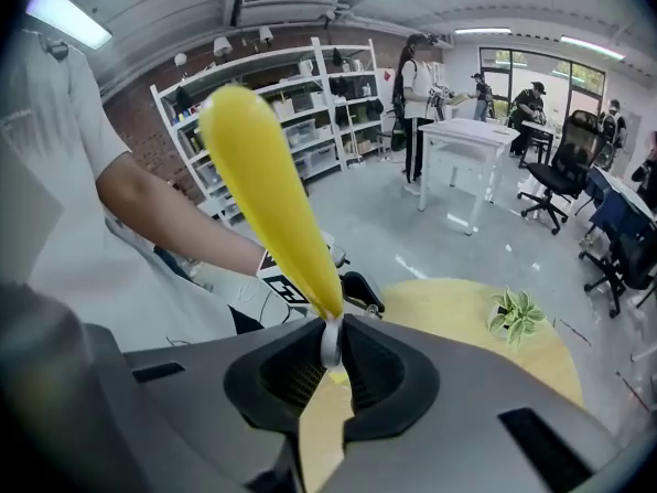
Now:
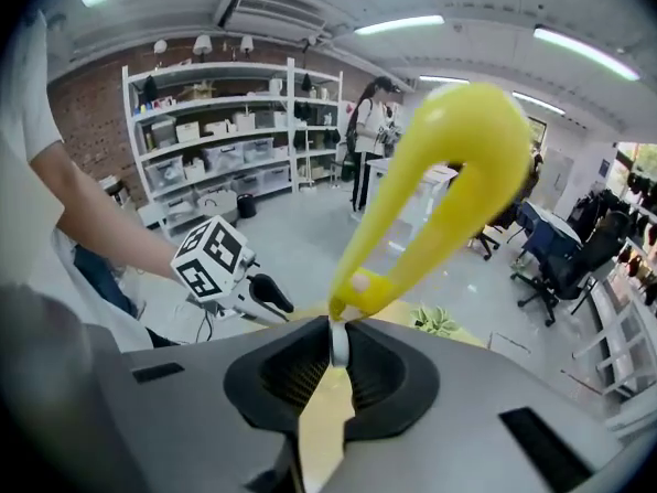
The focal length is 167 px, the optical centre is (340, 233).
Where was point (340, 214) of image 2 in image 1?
[393, 187]
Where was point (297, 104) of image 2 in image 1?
[331, 80]
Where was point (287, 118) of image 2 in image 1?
[324, 97]
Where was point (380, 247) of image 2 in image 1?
[441, 222]
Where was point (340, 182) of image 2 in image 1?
[389, 153]
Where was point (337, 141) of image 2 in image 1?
[381, 111]
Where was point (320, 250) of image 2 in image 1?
[376, 227]
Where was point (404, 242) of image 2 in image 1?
[467, 215]
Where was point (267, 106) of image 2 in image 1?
[301, 89]
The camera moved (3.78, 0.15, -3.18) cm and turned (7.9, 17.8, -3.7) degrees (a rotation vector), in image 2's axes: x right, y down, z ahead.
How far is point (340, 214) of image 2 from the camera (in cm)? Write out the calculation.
Match in image 1: (393, 187)
Lens distortion: small
Without the rotation = (393, 187) rotated by (-7.9, -17.8, 3.7) degrees = (341, 214)
Disparity in x = 341 - 340 = 1 px, too small to triangulate
Depth ≈ 215.8 cm
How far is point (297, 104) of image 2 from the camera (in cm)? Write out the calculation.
Match in image 1: (331, 80)
Lens distortion: too large to triangulate
Depth ≈ 197.6 cm
